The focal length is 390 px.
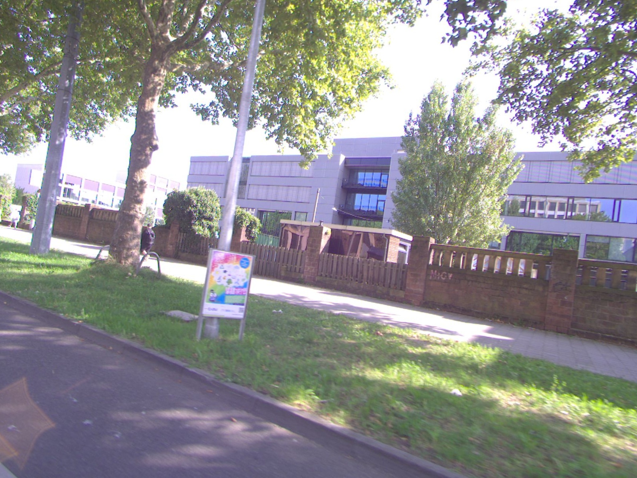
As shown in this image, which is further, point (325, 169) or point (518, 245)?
point (325, 169)

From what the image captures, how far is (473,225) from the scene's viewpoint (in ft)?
91.0

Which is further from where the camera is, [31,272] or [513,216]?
[513,216]

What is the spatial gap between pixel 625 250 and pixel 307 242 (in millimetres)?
37254

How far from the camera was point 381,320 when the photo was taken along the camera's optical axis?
9.66 meters

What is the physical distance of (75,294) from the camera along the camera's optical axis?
280 inches

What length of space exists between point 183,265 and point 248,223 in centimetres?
373

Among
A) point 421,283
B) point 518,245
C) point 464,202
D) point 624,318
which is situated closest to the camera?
point 624,318

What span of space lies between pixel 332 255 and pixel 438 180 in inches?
482

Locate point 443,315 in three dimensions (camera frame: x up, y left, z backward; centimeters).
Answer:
(-243, -413, -1296)

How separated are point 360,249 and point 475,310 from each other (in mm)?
5653

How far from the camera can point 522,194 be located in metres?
44.6

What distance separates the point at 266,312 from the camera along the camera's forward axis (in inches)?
339

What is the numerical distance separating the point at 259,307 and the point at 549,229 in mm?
42770

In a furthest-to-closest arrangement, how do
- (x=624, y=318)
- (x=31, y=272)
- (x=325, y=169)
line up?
(x=325, y=169)
(x=624, y=318)
(x=31, y=272)

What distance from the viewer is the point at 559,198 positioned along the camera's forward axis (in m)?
43.9

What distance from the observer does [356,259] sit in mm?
16245

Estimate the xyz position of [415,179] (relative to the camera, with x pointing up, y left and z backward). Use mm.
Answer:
(4013, -6737, -27521)

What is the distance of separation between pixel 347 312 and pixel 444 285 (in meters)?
5.60

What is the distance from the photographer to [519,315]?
1313cm

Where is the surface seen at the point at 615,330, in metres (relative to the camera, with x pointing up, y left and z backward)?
(-2.64, -8.92, -11.79)

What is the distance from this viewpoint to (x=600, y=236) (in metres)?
40.6

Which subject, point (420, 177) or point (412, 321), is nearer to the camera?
point (412, 321)
